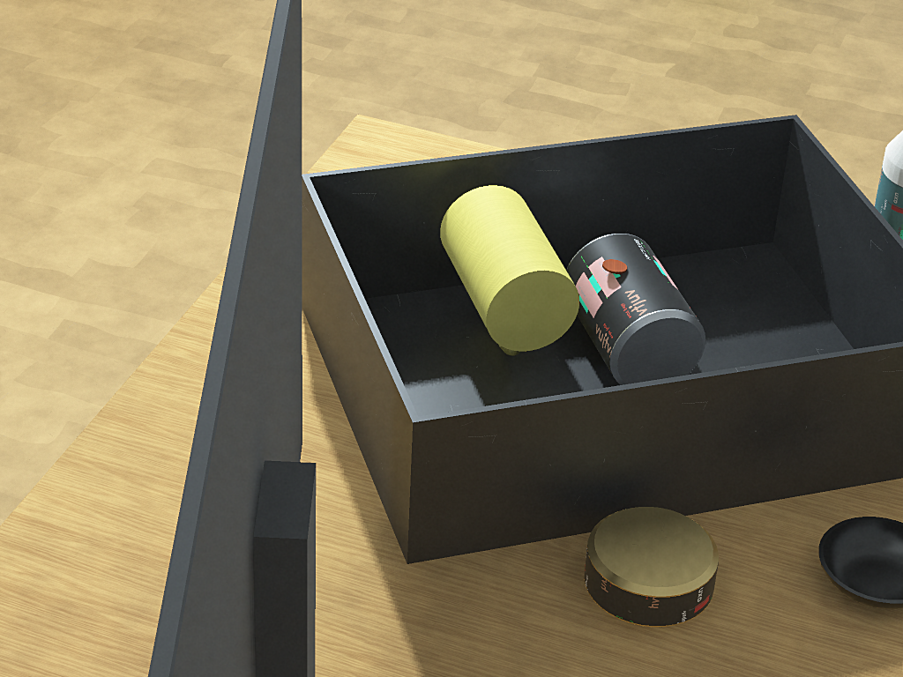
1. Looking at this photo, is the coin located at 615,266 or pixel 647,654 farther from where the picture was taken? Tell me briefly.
The coin located at 615,266.
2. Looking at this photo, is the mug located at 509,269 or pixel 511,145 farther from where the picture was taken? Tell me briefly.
Pixel 511,145.
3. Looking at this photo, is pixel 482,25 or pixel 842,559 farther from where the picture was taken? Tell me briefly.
Pixel 482,25.
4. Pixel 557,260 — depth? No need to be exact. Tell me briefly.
Looks like 1.5 metres.
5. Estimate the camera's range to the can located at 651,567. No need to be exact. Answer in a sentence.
The depth is 1.3 metres.
